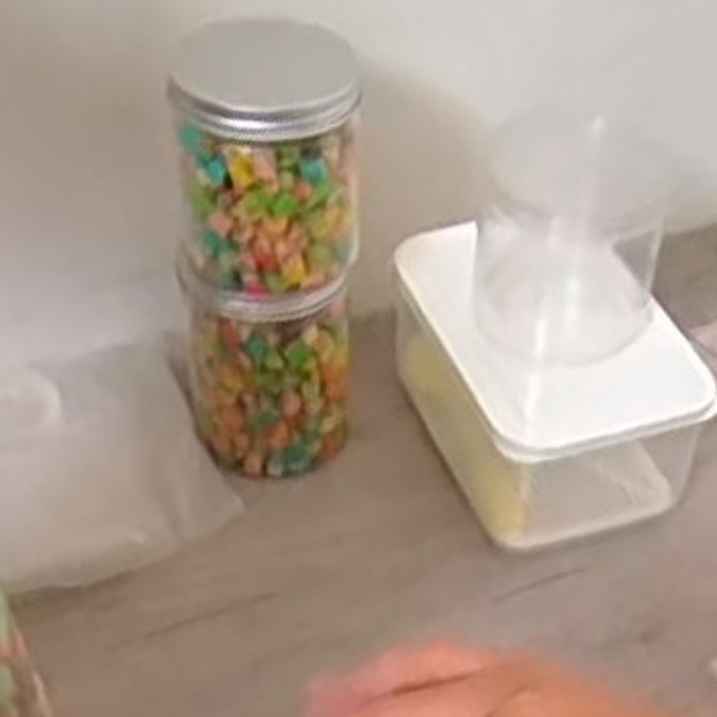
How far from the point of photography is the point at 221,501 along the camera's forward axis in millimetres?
729

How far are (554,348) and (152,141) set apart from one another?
0.243 meters

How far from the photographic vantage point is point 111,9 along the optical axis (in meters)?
0.681

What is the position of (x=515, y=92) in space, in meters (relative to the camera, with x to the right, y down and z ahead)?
(0.097, -0.161, 0.823)

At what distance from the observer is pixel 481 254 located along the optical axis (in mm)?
711

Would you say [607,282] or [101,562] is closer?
[101,562]

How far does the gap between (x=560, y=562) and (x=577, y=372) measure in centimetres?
10.3

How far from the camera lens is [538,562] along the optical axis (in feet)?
2.298

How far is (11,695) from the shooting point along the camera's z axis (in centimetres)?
37.2

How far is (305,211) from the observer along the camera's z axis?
0.652 metres

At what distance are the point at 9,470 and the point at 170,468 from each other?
83 millimetres

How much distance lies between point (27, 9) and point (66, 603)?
0.287 metres

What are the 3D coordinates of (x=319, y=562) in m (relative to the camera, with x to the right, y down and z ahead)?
(-0.021, 0.110, 0.710)

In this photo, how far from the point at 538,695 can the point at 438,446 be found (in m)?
0.479

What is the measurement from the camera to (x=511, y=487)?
28.51 inches

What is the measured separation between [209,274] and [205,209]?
4.0 cm

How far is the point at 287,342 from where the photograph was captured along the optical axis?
704 millimetres

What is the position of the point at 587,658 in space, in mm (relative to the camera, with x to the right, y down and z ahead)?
(118, 155, 665)

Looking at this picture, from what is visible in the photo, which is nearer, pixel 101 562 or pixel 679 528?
pixel 101 562

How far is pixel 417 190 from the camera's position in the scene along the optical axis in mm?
799
